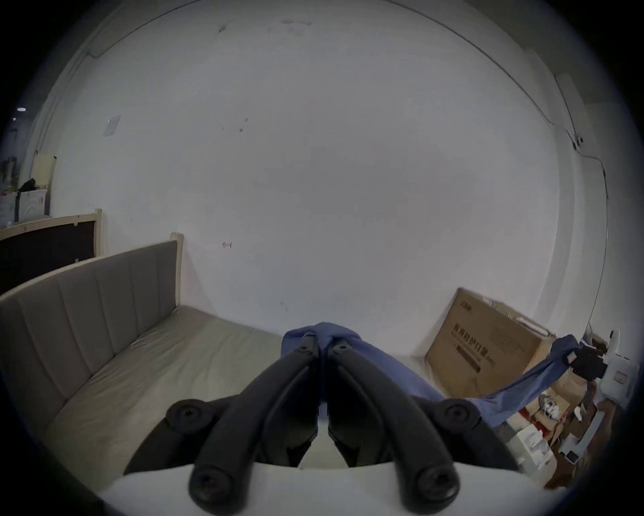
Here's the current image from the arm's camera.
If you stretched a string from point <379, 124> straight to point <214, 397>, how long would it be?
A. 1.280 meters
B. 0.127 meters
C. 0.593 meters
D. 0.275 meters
A
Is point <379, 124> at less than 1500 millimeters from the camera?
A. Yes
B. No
A
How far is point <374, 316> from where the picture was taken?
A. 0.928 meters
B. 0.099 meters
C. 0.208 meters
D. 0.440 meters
A
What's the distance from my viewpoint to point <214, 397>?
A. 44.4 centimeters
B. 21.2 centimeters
A
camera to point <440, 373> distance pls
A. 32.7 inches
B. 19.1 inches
A
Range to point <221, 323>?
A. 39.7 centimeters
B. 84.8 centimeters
B
